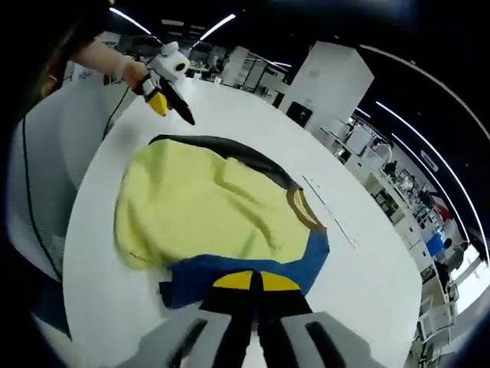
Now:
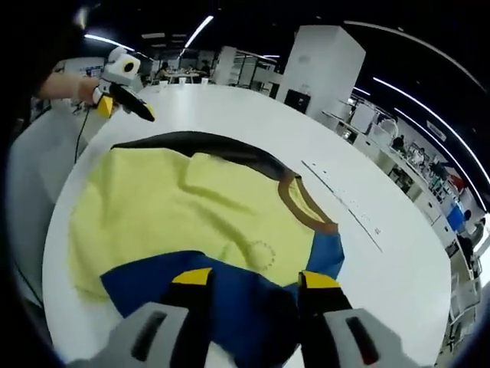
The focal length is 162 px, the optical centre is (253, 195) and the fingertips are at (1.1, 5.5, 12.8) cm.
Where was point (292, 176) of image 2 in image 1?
[296, 187]
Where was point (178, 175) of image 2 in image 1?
[215, 173]
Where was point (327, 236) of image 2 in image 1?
[318, 235]
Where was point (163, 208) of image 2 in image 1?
[204, 197]
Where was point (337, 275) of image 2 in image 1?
[323, 263]
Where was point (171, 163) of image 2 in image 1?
[211, 162]
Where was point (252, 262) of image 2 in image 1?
[269, 243]
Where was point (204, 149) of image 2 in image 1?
[235, 155]
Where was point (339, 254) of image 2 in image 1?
[326, 248]
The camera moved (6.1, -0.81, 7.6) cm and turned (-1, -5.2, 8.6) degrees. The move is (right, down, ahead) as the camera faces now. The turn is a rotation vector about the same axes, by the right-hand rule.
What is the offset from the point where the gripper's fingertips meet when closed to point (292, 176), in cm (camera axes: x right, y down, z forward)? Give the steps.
In image 1: (296, 187)
Lens distortion: small
With the camera's turn undone = (296, 187) rotated by (1, 5.2, -8.6) degrees = (310, 176)
Parallax in x = 310 − 292 = 18 px
Pixels from centre = 310 − 253 = 57 px
Depth = (focal length × move right − pixels from centre × move ahead) / parallax = (162 × 6.1 − 57 × 7.6) / 18 = (988.2 − 433.2) / 18 = 555 / 18 = 30.8 cm
Right of the camera = (x − centre x) × depth / focal length = (292 − 253) × 30.8 / 162 = 7.4 cm
Down from the camera = (y − centre y) × depth / focal length = (176 − 195) × 30.8 / 162 = -3.6 cm
From the fingertips = (right, down, depth) − fingertips = (7.4, -3.6, 30.8) − (1.1, 5.5, 12.8) = (6.3, -9.1, 18.0) cm
Would closing now pinch that exact spot? no
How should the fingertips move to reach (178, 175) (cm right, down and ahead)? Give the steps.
In image 1: (215, 173)
Lens distortion: too large to triangulate
Depth ≈ 22.0 cm
Right of the camera ≈ -11.1 cm
Down from the camera ≈ -2.9 cm
From the fingertips = (right, down, depth) − fingertips = (-11.1, -2.9, 22.0) − (1.1, 5.5, 12.8) = (-12.2, -8.4, 9.2) cm
Would closing now pinch that exact spot? no
